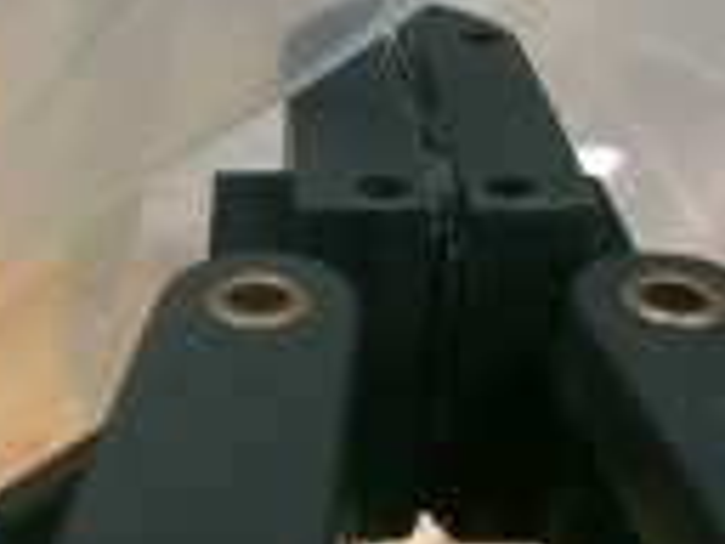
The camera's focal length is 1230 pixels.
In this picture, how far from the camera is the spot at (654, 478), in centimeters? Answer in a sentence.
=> The camera's distance to the spot at (654, 478) comes out to 6.9 cm.
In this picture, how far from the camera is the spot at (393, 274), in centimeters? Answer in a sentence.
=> The camera's distance to the spot at (393, 274) comes out to 8.8 cm.
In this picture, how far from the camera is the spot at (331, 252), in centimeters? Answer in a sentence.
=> The camera's distance to the spot at (331, 252) comes out to 8.8 cm.
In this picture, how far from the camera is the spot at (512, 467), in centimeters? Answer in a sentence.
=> The camera's distance to the spot at (512, 467) comes out to 9.3 cm.
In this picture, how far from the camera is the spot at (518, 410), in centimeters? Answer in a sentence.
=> The camera's distance to the spot at (518, 410) comes out to 9.2 cm.
